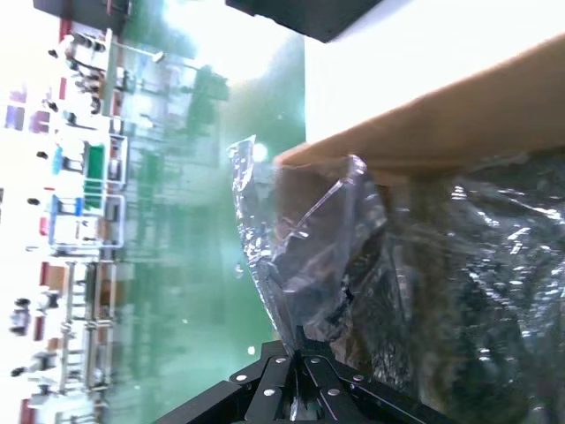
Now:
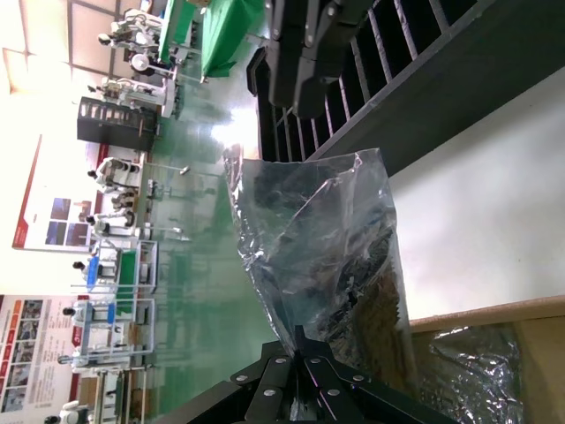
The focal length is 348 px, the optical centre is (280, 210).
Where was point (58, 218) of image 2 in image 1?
[16, 102]
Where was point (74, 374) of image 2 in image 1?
[42, 263]
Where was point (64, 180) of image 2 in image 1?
[20, 57]
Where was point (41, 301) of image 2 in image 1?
[2, 190]
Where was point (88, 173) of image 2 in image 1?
[49, 52]
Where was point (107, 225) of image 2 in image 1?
[72, 115]
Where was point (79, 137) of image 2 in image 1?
[36, 6]
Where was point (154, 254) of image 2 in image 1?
[125, 151]
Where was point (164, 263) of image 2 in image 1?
[135, 161]
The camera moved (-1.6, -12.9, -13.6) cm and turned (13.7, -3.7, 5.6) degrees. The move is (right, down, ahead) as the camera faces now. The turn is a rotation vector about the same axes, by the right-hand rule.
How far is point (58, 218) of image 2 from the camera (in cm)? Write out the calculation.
In image 1: (16, 102)
Lens distortion: small
With the camera's turn undone = (16, 102) rotated by (-13.7, 3.7, -5.6) degrees = (53, 214)
Shift in x = 53 - 58 = -5 px, too small to triangulate
Depth by eye ~ 663.4 cm
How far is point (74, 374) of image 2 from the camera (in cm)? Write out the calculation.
In image 1: (42, 263)
Lens distortion: small
With the camera's turn undone = (42, 263) rotated by (-13.7, 3.7, -5.6) degrees = (68, 372)
Shift in x = 68 - 74 = -6 px, too small to triangulate
Depth by eye ~ 599.7 cm
